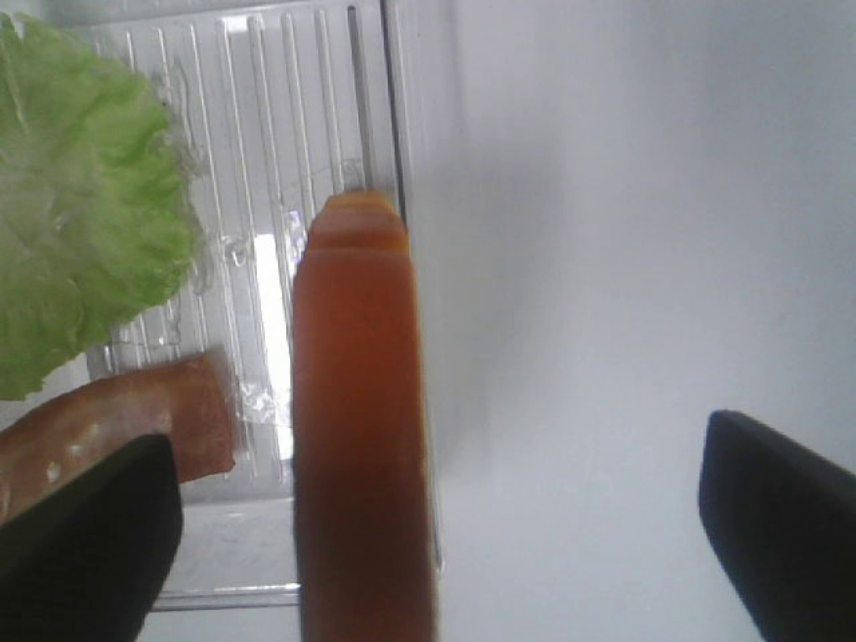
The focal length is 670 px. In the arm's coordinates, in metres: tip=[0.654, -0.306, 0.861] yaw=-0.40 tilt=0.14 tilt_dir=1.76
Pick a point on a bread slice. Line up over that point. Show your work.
Bread slice: pixel (355, 443)
Going straight down, the gripper lands at: (429, 471)
Error right in the picture ≈ -0.009 m
Error up in the picture ≈ 0.017 m
Picture right, in the arm's axes = (cos(yaw), sin(yaw)) = (cos(-0.40), sin(-0.40)) = (0.921, -0.389)
Picture up, in the arm's axes = (-sin(yaw), cos(yaw)) = (0.389, 0.921)
Move = error right * picture right + error up * picture up = -0.009 * (0.921, -0.389) + 0.017 * (0.389, 0.921) = (-0.002, 0.019) m
Goal = tip + move = (0.654, -0.306) + (-0.002, 0.019) = (0.652, -0.287) m
Length of the move = sqrt((-0.002)^2 + 0.019^2) = 0.019 m
Lined up before moving (within 0.02 m)? 0.019 < 0.02, so yes
